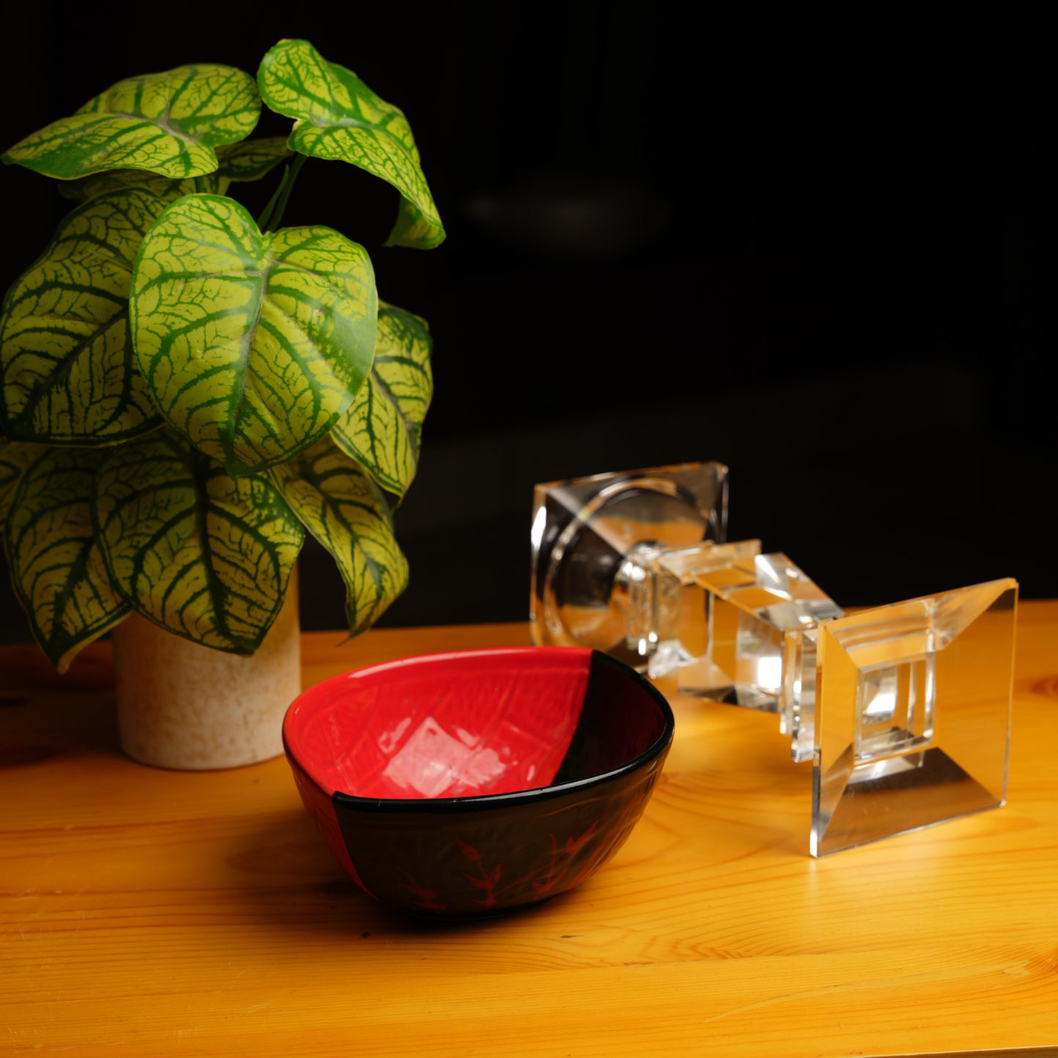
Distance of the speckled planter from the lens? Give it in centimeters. 71.9
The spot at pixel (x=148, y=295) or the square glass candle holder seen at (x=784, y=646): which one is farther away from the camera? square glass candle holder seen at (x=784, y=646)
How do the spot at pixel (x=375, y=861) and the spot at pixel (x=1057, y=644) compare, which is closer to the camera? spot at pixel (x=375, y=861)
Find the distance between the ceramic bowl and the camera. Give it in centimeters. 69.2
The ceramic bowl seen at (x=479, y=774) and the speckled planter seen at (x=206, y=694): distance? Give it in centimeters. 11.0
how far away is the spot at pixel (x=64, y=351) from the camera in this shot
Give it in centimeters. 64.7
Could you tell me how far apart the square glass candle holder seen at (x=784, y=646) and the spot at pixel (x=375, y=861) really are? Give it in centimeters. 18.9
